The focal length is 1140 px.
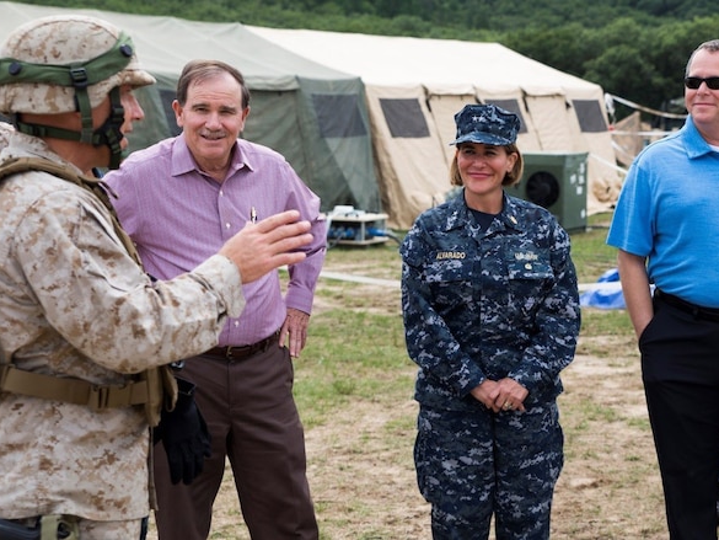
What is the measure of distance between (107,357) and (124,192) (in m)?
1.33

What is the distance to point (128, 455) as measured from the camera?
8.45 ft

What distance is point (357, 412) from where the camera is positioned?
6.83 m

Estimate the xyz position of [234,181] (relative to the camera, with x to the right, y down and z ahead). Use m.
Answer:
(-0.41, -0.29, 3.70)

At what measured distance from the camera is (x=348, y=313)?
1013 centimetres

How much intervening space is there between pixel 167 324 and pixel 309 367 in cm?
568

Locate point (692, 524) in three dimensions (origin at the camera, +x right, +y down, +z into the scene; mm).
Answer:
(1176, 899, 3981)

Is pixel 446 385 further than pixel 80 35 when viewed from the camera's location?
Yes

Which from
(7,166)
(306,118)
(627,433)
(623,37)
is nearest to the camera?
(7,166)

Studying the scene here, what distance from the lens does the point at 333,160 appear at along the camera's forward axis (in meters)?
16.1

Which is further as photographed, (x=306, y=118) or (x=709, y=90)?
(x=306, y=118)

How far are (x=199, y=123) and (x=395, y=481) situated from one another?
8.33ft

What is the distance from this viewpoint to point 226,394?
3.61 m

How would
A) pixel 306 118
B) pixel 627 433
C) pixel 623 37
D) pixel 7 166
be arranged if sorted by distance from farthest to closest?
pixel 623 37 → pixel 306 118 → pixel 627 433 → pixel 7 166

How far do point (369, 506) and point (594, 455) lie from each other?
1381 mm

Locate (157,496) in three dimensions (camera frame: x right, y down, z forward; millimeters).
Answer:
(-633, 711, 3601)

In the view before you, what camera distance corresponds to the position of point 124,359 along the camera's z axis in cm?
238

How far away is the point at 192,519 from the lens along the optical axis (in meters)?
3.65

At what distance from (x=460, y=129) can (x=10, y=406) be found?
1.88 metres

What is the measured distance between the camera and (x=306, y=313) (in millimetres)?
3933

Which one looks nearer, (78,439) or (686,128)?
(78,439)

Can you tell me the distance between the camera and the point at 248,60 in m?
16.2

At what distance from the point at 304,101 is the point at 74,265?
13728 millimetres
